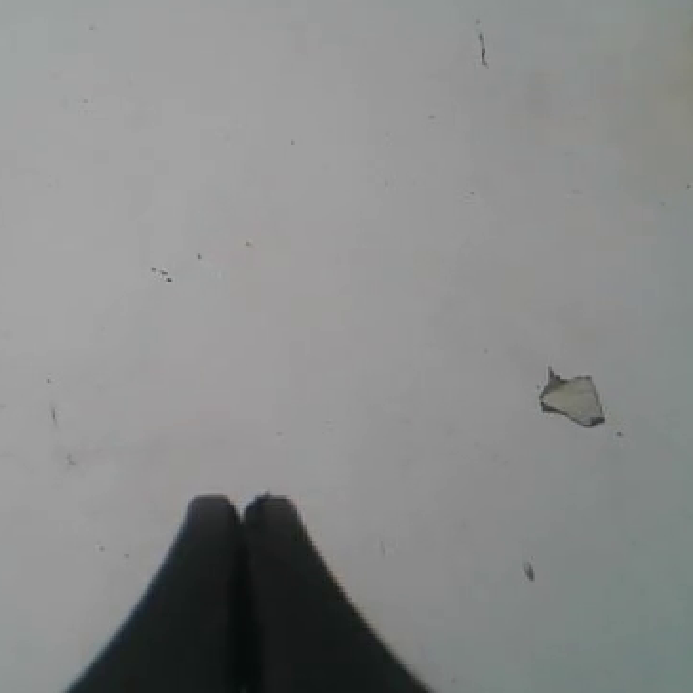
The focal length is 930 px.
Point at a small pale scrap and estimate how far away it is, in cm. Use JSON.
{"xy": [570, 396], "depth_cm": 29.9}
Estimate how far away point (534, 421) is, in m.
0.290
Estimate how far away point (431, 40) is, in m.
0.439
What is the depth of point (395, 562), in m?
0.248
